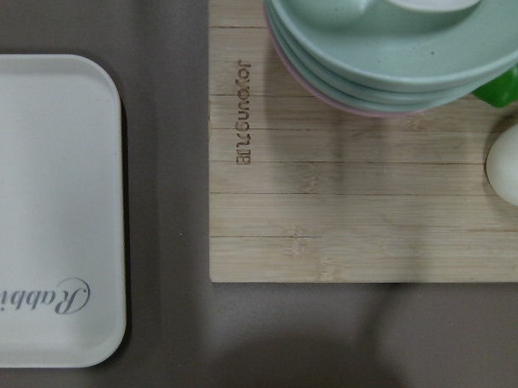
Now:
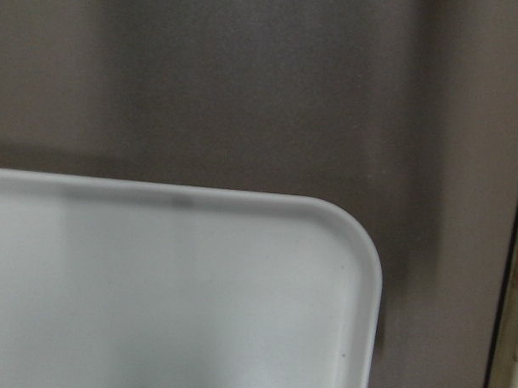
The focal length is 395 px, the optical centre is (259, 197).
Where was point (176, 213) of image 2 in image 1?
[9, 77]
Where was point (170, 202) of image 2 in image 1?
[5, 71]
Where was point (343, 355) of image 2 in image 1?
[117, 155]
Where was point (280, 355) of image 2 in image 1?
[80, 158]
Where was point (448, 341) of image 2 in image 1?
[180, 143]
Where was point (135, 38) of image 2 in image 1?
out of view
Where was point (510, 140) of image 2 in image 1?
[198, 17]
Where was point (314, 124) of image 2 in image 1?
[80, 19]
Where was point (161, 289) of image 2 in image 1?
[7, 122]
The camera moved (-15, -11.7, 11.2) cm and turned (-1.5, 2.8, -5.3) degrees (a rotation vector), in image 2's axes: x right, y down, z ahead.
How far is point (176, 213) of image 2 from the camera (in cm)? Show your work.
In image 1: (9, 77)
Lens distortion: small
With the camera's turn undone = (9, 77) rotated by (1.5, -2.8, 5.3) degrees = (-8, 37)
Parallax in x = -8 − 176 = -184 px
Pixels from centre = -8 − 259 = -267 px
Depth = (focal length × move right − pixels from centre × move ahead) / parallax = (395 × (-15) − (-267) × 11.2) / (-184) = (-5925 − (-2990.4)) / (-184) = -2934.6 / (-184) = 15.9 cm
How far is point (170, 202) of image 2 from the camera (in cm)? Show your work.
In image 1: (5, 71)
Lens distortion: small
With the camera's turn undone = (5, 71) rotated by (1.5, -2.8, 5.3) degrees = (-12, 30)
Parallax in x = -12 − 170 = -182 px
Pixels from centre = -12 − 259 = -271 px
Depth = (focal length × move right − pixels from centre × move ahead) / parallax = (395 × (-15) − (-271) × 11.2) / (-182) = (-5925 − (-3035.2)) / (-182) = -2889.8 / (-182) = 15.9 cm
